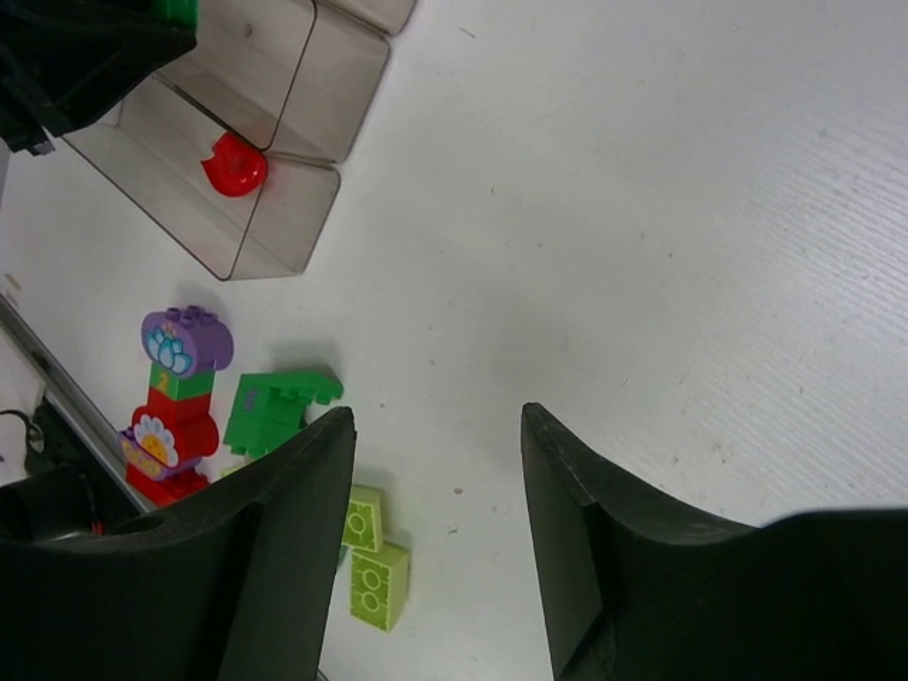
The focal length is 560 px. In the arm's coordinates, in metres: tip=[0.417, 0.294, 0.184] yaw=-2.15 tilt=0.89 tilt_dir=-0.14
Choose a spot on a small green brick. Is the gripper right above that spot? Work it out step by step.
Small green brick: at (379, 575)
Spot straight below the gripper: (588, 357)
Gap right in the picture ≈ -0.125 m
Gap up in the picture ≈ -0.140 m
Picture right, in the arm's axes = (cos(yaw), sin(yaw)) = (cos(-2.15), sin(-2.15)) = (-0.547, -0.837)
Picture up, in the arm's axes = (-sin(yaw), cos(yaw)) = (0.837, -0.547)
Move = gap right × picture right + gap up × picture up = -0.125 × (-0.547, -0.837) + (-0.140) × (0.837, -0.547) = (-0.049, 0.181) m
New position = tip + move = (0.417, 0.294) + (-0.049, 0.181) = (0.368, 0.475) m
Distance to move = √((-0.049)² + 0.181²) = 0.188 m
Lined up (within 0.02 m)? 0.188 ≥ 0.02, so no
